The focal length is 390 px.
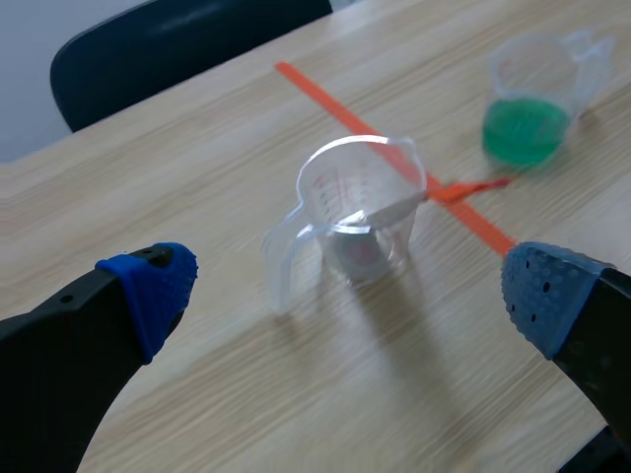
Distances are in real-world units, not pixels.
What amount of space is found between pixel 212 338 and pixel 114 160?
11.31 inches

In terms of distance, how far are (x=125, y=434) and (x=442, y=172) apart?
35.5cm

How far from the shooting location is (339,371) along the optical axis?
288mm

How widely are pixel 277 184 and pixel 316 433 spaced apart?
24.3 centimetres

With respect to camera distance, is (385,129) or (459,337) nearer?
(459,337)

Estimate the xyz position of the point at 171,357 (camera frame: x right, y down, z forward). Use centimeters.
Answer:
(-12.0, 9.2, 31.3)

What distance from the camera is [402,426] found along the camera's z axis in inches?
10.27

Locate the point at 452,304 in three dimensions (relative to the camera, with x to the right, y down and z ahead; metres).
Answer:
(0.105, 0.047, 0.306)

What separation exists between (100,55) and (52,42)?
0.201 metres

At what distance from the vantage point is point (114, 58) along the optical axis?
1.739ft

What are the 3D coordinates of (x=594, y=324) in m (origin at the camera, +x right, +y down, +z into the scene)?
(0.056, 0.016, 0.078)

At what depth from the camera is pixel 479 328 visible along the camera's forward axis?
0.958 feet

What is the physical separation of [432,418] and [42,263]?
392mm

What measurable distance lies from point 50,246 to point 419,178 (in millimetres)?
376

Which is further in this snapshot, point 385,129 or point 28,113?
point 28,113

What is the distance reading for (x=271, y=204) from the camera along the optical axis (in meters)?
0.393

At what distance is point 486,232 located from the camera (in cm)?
33.9

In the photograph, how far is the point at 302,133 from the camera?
45.1 centimetres

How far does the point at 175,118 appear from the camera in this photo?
0.502 metres

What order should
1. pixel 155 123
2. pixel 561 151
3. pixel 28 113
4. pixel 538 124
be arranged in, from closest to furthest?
pixel 538 124, pixel 561 151, pixel 155 123, pixel 28 113

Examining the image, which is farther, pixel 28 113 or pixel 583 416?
pixel 28 113

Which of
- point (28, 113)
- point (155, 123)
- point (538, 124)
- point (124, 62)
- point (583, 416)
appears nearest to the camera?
point (583, 416)

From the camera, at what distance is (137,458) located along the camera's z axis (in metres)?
0.272
